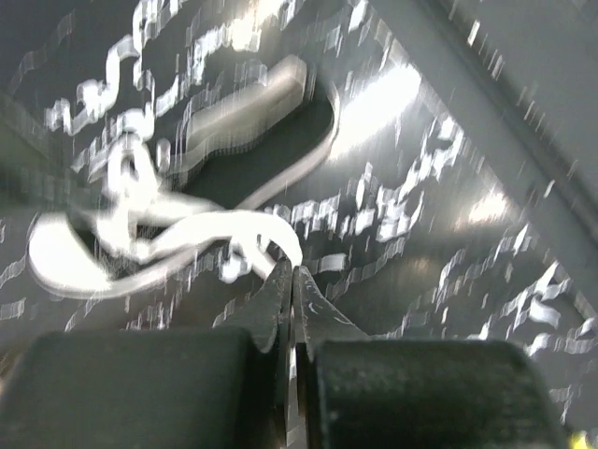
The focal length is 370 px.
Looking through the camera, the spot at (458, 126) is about 25.1 centimeters away.
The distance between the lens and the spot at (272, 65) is 26.3 centimeters.
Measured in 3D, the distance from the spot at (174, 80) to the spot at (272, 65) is 7.7 centimeters.
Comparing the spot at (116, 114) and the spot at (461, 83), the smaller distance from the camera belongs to the spot at (461, 83).
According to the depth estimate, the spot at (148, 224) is 26.7 centimeters from the camera.
